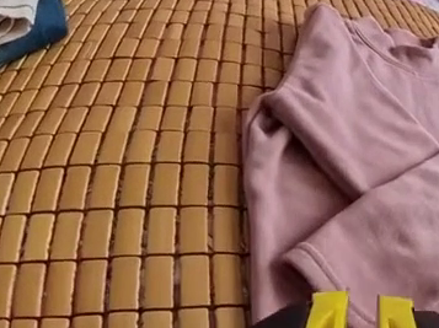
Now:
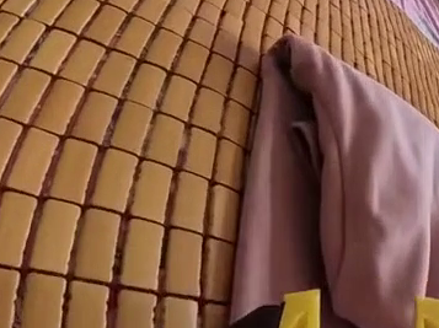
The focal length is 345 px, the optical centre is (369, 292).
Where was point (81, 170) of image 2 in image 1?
out of view
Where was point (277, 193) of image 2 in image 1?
[281, 295]
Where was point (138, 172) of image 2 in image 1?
[142, 326]
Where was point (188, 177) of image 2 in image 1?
[188, 313]
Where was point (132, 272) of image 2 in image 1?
out of view
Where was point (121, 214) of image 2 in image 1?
out of view
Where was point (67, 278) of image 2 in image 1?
out of view
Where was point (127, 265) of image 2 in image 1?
out of view
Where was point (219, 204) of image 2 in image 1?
out of view
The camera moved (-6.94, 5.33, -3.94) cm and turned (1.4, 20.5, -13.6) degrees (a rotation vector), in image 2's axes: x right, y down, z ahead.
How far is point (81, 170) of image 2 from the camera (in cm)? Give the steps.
Match in image 1: out of view, so can't triangulate
Depth ≈ 14.1 cm
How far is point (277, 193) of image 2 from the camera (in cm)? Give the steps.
Match in image 1: (281, 295)
Lens distortion: small
With the camera's turn undone = (281, 295) rotated by (-1.4, -20.5, 13.6) degrees = (132, 264)
Disparity in x = 132 - 277 = -145 px
Pixels from centre = 132 - 369 = -237 px
Depth = (focal length · move right - pixels from centre · move ahead) / disparity = (345 · (-6.94) - (-237) · (-3.94)) / (-145) = (-2394.3 - 933.78) / (-145) = -3328.08 / (-145) = 23.0 cm
